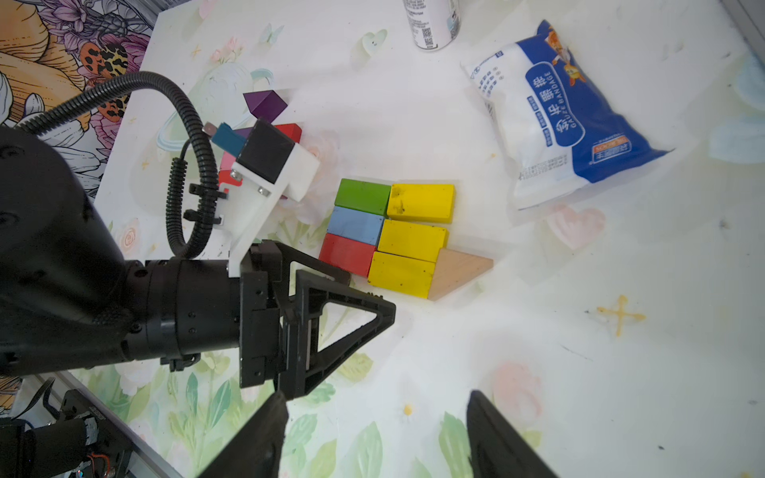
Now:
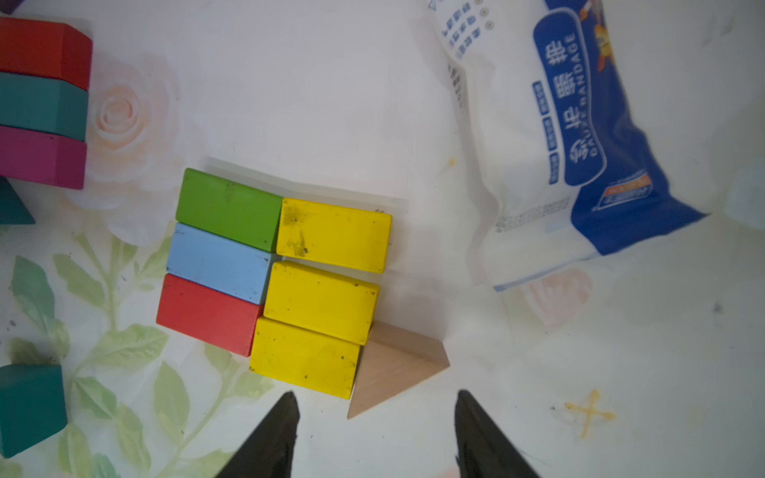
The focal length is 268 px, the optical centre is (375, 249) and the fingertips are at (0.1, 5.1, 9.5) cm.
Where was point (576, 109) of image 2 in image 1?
[556, 105]
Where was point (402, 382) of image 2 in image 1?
[462, 272]
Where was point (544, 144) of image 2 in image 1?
[538, 125]
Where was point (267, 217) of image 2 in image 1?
[383, 196]
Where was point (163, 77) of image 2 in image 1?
[332, 139]
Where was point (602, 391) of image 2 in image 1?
[629, 296]
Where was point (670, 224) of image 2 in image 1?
[644, 160]
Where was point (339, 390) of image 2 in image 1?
[423, 293]
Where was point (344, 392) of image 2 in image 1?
[426, 294]
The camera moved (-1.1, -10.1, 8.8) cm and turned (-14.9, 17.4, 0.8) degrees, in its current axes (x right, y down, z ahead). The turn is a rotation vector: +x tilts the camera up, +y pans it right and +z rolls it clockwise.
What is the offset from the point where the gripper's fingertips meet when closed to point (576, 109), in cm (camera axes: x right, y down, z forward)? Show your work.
In image 1: (556, 105)
Lens distortion: small
With the camera's turn undone = (556, 105) rotated by (14.9, -17.4, -0.8) degrees = (473, 29)
Shift in x = 473 - 576 = -103 px
Pixels from centre = 473 - 375 = 98 px
Depth = (focal length * move right - pixels from centre * move ahead) / shift = (268 * (-1.1) - 98 * 8.8) / (-103) = (-294.8 - 862.4) / (-103) = -1157.2 / (-103) = 11.2 cm
Right of the camera ≈ 8.4 cm
Down from the camera ≈ -5.5 cm
Offset = (right, down, depth) - fingertips = (8.4, -5.5, 11.2) - (0.1, 5.1, 9.5) = (8.3, -10.6, 1.7) cm
Between the fingers? no
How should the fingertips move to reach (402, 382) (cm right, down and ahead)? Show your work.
In image 1: (462, 272)
Lens distortion: small
With the camera's turn undone = (462, 272) rotated by (14.9, -17.4, -0.8) degrees = (378, 201)
Shift in y = 201 - 382 = -181 px
Pixels from centre = 201 - 249 = -48 px
Depth = (focal length * move down - pixels from centre * move ahead) / shift = (268 * (-10.1) - (-48) * 8.8) / (-181) = (-2706.8 - (-422.4)) / (-181) = -2284.4 / (-181) = 12.6 cm
Right of the camera ≈ 1.3 cm
Down from the camera ≈ 5.9 cm
Offset = (right, down, depth) - fingertips = (1.3, 5.9, 12.6) - (0.1, 5.1, 9.5) = (1.2, 0.8, 3.1) cm
Between the fingers? no
